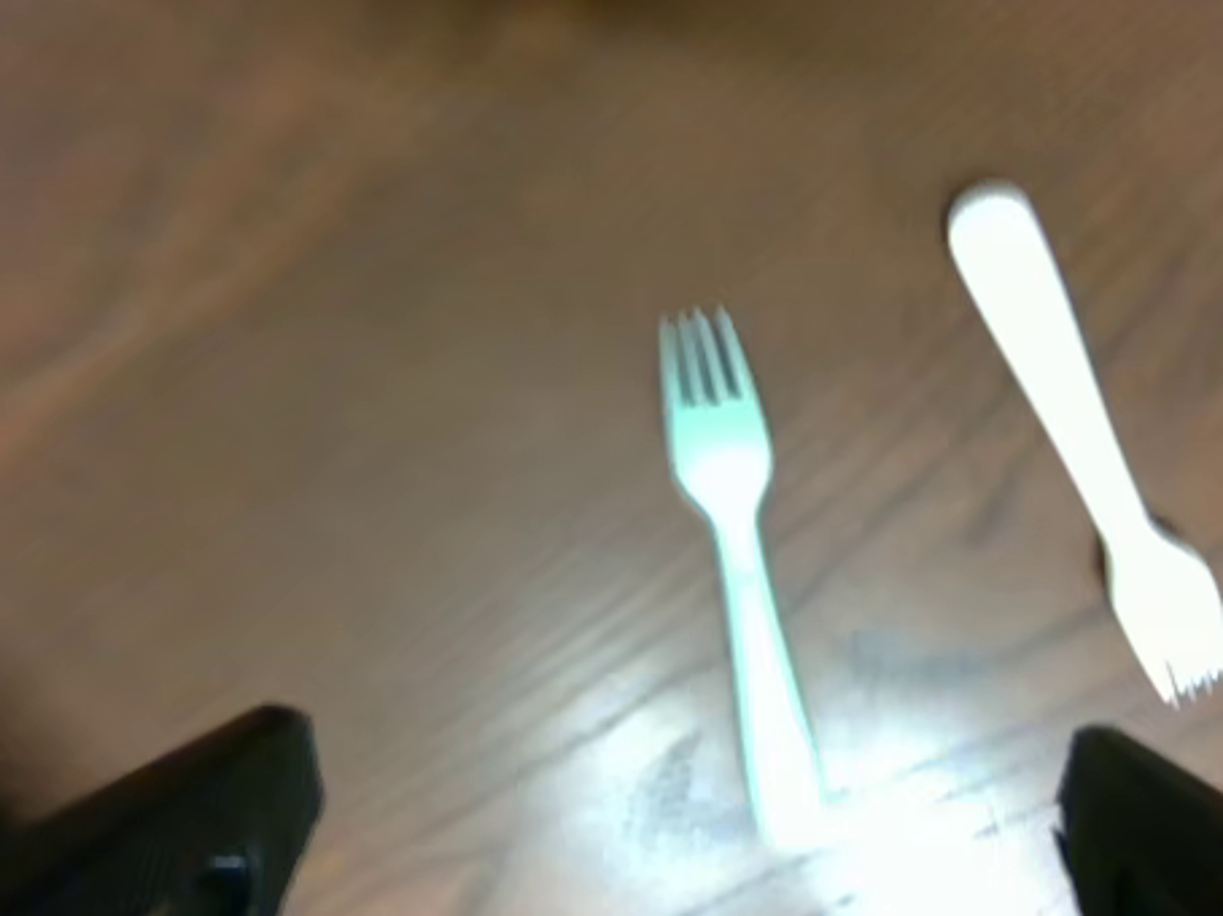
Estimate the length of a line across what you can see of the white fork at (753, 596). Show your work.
Physical size ≈ 16.3 cm
Endpoints: (689, 318), (811, 843)
Size in the image = √((811 - 689)² + (843 - 318)²) = 539 px
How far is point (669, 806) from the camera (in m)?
0.267
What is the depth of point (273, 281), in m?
0.236
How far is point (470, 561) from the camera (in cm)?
25.2
